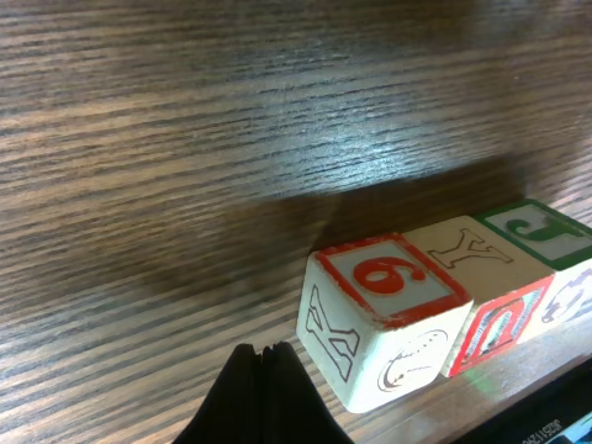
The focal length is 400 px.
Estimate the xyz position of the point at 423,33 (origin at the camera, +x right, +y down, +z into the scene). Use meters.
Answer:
(0.026, -0.039, 0.084)

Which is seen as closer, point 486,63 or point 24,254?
point 24,254

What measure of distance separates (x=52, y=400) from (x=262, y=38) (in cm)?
9.0

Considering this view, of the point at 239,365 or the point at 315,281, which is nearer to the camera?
the point at 239,365

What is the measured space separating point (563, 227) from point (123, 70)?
130mm

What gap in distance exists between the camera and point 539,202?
0.14 m

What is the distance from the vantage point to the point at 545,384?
1.029ft

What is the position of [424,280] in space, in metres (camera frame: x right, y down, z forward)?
(0.030, 0.014, 0.098)

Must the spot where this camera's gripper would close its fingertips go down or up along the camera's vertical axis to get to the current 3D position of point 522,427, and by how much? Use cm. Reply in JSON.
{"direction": "down", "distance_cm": 11.2}

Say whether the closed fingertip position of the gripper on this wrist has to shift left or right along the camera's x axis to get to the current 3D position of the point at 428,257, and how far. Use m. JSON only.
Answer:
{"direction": "right", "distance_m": 0.043}

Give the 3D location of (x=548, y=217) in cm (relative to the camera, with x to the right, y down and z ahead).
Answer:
(7.9, -0.1, 13.1)

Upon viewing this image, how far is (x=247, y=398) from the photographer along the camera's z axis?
69 mm

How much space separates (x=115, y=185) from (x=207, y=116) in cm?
2.0

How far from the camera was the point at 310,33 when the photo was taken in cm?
7.2

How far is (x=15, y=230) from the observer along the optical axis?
6.4 cm

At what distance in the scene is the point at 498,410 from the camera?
11.51 inches

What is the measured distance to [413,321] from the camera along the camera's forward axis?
8.7cm

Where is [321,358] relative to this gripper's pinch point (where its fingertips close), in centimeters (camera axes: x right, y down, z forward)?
(1.5, 0.2, 1.2)

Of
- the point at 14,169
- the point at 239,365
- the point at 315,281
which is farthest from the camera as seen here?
the point at 315,281

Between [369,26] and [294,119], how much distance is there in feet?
0.07

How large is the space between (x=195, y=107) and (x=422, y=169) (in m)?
0.06

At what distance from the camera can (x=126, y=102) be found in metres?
0.06

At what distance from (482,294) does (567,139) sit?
0.07m

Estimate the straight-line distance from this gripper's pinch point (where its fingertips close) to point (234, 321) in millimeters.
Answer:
14

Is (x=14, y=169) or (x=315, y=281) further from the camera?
(x=315, y=281)

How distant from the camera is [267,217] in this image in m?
0.09

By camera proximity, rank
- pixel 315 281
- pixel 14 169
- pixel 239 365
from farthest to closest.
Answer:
1. pixel 315 281
2. pixel 239 365
3. pixel 14 169
